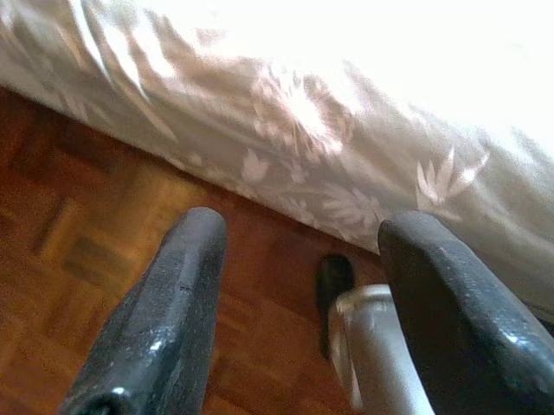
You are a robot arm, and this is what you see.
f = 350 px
Judge whether pixel <311, 292> lies more than 65 inches away from the camera. (Y/N)
Answer: N.
From the camera, how far is pixel <344, 67>, in inches? Reply in plain English.
Answer: It's about 9.9 inches away.
Estimate how far from the lens pixel <489, 118> is. [inches] Reply in plain English.
Answer: Estimated at 9.7 inches.
Please estimate how far pixel <344, 67> lies from pixel <116, 67>. [inches] Reply in plain English.
Answer: approx 7.4 inches
Tell me how far into the scene pixel <320, 287> sits, measured from the camera. [inches] Reply in plain English.
Answer: The camera is 26.7 inches from pixel <320, 287>.
Compared with pixel <248, 127>, is pixel <143, 285> closer to the camera? (Y/N)
Answer: Y.
How far away does pixel <116, 67> sit from the point where this was shot, in inches? Reply in plain English.
Answer: 11.4 inches from the camera.
